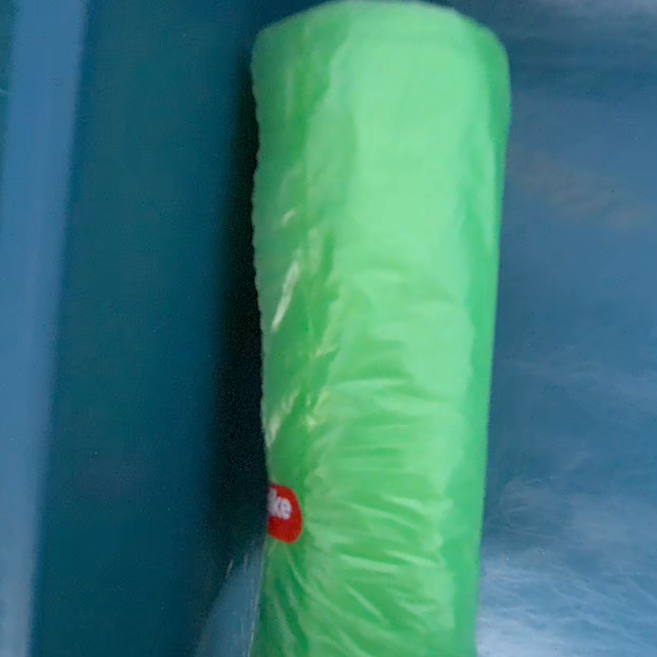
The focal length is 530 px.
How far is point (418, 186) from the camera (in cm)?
7.7
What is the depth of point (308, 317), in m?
0.081
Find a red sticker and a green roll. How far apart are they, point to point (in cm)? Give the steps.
Red sticker: at (283, 505), depth ≈ 8.7 cm
Green roll: at (383, 98), depth ≈ 7.5 cm
Difference across the image ≈ 5.8 cm
Depth difference = 8.7 − 7.5 = 1.2 cm
Total distance = √(difference across the image² + depth difference²) = √(5.8² + 1.2²) = 5.9 cm
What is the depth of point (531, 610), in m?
0.123
